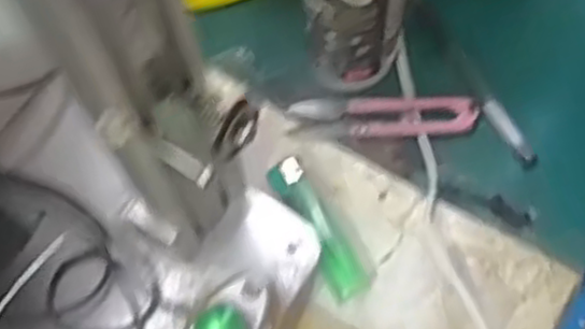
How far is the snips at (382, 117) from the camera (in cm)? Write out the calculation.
Endpoints: (285, 117), (479, 117)
True size ≈ 10.5 cm
Size in pixels = 479 - 285 = 194 px
Focal length ≈ 790 px
Distance from the camera = focal length · true size / size in pixels = 790 · 10.5 / 194 = 42.8 cm
